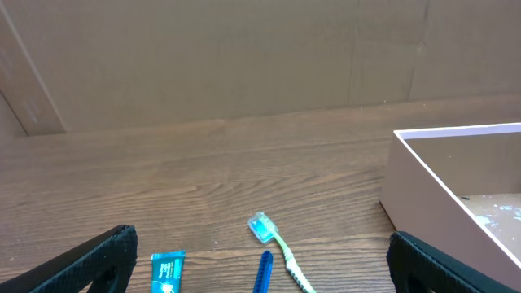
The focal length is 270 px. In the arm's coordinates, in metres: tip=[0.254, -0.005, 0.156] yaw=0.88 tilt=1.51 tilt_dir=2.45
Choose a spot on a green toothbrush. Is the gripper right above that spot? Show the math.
Green toothbrush: pixel (263, 227)
Where the gripper would land: below the picture
Gap right in the picture ≈ -0.007 m
Gap up in the picture ≈ 0.153 m
Picture right, in the arm's axes = (cos(yaw), sin(yaw)) = (cos(0.88), sin(0.88)) = (0.637, 0.771)
Picture up, in the arm's axes = (-sin(yaw), cos(yaw)) = (-0.771, 0.637)
Move = gap right × picture right + gap up × picture up = -0.007 × (0.637, 0.771) + 0.153 × (-0.771, 0.637) = (-0.122, 0.092) m
Goal = tip + move = (0.254, -0.005) + (-0.122, 0.092) = (0.132, 0.087) m
Length of the move = √((-0.122)² + 0.092²) = 0.153 m
Lined up (within 0.02 m)? 0.153 ≥ 0.02, so no
